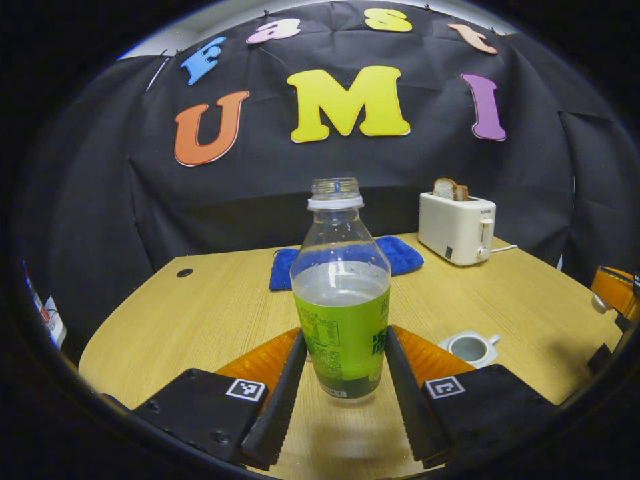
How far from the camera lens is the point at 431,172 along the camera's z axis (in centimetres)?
51.7

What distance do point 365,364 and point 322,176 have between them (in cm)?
51.8

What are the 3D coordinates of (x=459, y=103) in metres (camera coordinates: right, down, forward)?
(0.411, -0.488, 0.417)

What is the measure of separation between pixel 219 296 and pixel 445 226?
50.9 centimetres

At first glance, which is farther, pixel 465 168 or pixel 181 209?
pixel 181 209

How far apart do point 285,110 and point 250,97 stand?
153 millimetres

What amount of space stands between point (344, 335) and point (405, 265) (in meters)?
0.346

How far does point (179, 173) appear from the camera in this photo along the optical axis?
578 millimetres

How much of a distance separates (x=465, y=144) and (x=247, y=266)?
746 millimetres

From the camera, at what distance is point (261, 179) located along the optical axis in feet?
1.847

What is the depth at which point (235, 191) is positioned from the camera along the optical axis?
22.89 inches

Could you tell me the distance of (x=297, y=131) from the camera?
51.4cm

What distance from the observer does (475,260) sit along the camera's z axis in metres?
0.366

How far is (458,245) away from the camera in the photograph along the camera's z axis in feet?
1.222

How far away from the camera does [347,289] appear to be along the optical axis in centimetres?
10.1

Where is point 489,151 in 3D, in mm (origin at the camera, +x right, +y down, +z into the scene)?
(535, -336, 470)

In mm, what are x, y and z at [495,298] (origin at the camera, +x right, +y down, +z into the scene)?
(298, 113, 260)

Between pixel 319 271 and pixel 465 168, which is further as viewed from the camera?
pixel 465 168

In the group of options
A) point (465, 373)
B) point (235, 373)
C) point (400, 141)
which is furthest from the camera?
point (400, 141)

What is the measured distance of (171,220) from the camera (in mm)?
633

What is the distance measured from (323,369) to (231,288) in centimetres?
35.8

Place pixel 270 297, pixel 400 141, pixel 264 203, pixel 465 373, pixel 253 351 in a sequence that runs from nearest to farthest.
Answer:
1. pixel 465 373
2. pixel 253 351
3. pixel 270 297
4. pixel 400 141
5. pixel 264 203

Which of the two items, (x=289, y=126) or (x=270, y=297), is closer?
(x=270, y=297)
